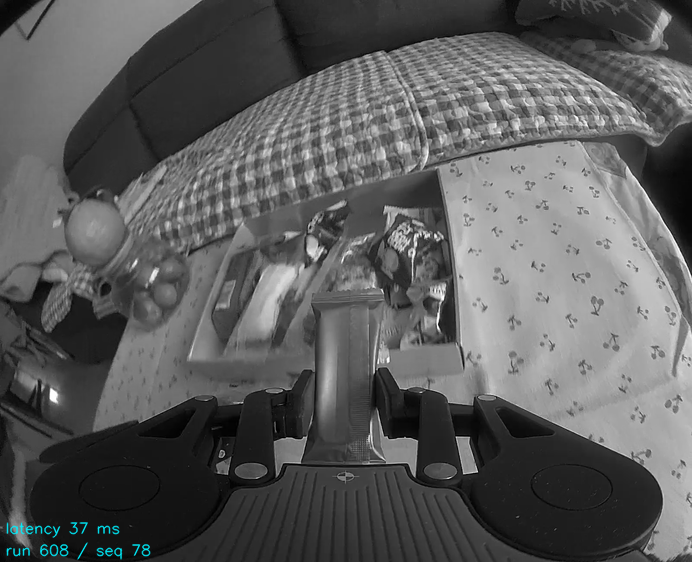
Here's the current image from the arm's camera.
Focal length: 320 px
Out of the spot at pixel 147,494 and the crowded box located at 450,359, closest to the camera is the spot at pixel 147,494.
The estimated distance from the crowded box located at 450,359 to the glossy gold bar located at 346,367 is 95 millimeters.
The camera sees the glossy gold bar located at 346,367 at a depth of 139 millimeters.
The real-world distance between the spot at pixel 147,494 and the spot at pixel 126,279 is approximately 454 millimeters.
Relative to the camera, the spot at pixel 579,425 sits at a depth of 161 millimeters.
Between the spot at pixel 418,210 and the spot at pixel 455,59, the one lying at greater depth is the spot at pixel 455,59.
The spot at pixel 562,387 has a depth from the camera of 181 millimeters.
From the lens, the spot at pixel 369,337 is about 147 millimeters away.
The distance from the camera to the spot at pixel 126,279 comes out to 391 millimeters.
